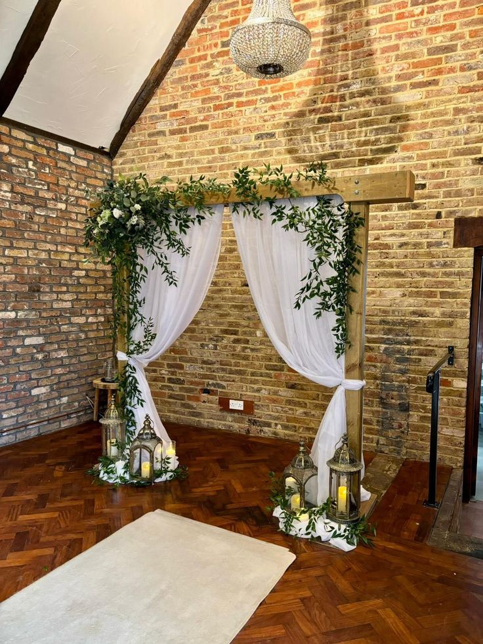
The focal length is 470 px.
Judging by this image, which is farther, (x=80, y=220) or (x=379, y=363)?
(x=80, y=220)

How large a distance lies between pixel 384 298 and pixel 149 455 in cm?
218

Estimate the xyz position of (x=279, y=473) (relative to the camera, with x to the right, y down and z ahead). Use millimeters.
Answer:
(288, 1137, 3525)

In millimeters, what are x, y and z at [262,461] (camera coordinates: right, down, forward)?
(166, 1115, 3766)

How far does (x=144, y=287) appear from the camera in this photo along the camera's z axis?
3.43 meters

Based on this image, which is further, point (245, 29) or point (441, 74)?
point (441, 74)

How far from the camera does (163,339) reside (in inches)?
134

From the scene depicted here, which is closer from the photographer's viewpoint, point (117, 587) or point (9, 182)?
point (117, 587)

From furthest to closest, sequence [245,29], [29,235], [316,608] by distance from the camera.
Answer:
[29,235]
[245,29]
[316,608]

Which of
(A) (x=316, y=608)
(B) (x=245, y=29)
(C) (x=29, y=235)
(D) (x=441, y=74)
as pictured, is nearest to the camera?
(A) (x=316, y=608)

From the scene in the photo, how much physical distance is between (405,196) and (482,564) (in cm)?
194

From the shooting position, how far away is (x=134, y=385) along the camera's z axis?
3416 mm

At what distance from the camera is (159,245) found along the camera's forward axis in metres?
3.31

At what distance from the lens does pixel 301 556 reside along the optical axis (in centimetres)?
248

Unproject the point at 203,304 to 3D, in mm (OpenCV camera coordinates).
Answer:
(-376, -173, 4602)

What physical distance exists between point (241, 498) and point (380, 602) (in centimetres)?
118

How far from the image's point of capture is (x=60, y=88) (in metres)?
4.03

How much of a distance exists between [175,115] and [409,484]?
391cm

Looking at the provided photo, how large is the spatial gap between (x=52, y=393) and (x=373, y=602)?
10.9ft

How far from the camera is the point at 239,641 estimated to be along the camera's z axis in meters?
1.86

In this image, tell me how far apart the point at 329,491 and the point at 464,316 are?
1741 millimetres

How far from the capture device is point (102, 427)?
11.4 ft

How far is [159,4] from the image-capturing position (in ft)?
13.3
